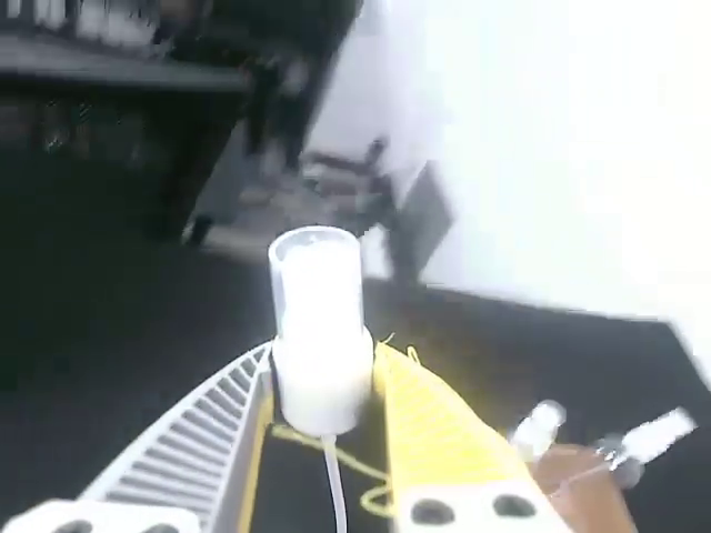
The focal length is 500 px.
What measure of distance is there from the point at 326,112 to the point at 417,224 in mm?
649

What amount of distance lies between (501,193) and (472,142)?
221 millimetres

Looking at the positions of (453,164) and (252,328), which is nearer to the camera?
(252,328)

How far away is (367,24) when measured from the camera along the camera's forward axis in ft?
5.734

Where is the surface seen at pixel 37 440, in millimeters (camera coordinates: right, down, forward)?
(-210, 124, 347)

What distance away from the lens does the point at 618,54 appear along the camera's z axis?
943mm

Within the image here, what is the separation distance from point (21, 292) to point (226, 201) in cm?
36.5

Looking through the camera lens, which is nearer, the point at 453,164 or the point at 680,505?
the point at 680,505

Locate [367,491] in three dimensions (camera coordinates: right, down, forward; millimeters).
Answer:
(19, 183, 400)

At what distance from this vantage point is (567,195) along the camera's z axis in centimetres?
101.4

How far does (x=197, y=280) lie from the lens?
0.503 metres

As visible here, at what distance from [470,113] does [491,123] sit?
0.113m

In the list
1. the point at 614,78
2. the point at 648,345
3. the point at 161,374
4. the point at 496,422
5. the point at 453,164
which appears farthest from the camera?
the point at 453,164

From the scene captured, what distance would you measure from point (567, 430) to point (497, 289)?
648 mm

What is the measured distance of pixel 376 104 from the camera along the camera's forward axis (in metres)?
1.877

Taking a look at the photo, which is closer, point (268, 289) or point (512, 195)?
point (268, 289)

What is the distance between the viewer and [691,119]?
0.788m

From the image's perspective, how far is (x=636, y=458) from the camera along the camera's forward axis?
412mm

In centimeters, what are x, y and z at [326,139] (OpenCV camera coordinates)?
(-6.7, -48.1, 201.9)

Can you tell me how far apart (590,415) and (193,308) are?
45.6cm

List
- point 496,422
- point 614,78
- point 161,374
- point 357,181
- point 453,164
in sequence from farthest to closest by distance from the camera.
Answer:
point 357,181, point 453,164, point 614,78, point 496,422, point 161,374

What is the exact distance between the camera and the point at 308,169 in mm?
2046

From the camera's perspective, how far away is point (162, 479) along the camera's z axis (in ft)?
0.263
